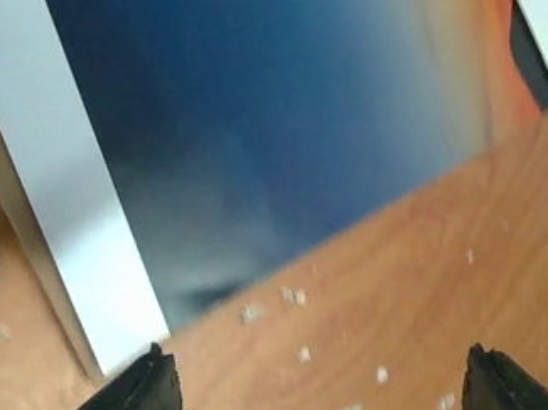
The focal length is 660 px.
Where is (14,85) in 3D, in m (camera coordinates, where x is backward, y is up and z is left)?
(-0.128, 0.023, 0.050)

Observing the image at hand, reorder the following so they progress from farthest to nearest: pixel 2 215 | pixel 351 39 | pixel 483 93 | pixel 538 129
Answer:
pixel 538 129 → pixel 483 93 → pixel 351 39 → pixel 2 215

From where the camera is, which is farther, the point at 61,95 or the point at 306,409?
the point at 306,409

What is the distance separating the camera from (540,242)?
0.230m

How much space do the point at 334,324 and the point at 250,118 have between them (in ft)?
0.202

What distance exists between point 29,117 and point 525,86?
0.158 m

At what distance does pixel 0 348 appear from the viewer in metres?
0.134

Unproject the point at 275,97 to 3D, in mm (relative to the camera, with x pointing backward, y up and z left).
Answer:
(-161, 27, -1)

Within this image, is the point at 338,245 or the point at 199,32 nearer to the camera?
the point at 199,32

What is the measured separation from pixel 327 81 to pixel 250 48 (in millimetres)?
24

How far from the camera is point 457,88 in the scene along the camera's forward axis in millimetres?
196

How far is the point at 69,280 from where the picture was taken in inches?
5.50

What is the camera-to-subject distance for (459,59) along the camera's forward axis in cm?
19.5

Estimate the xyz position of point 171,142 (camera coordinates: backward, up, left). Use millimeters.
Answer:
(-148, 14, 23)

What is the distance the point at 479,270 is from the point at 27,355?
139 mm

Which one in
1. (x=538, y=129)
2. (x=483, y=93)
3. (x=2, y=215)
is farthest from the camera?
(x=538, y=129)

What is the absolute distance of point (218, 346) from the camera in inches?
6.36

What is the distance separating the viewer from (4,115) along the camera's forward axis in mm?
128

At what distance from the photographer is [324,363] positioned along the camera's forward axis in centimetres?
18.0

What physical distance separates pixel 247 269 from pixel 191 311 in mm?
17

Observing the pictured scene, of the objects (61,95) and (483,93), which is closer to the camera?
(61,95)

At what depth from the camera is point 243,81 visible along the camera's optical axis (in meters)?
0.155

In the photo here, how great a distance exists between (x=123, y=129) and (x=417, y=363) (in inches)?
4.54
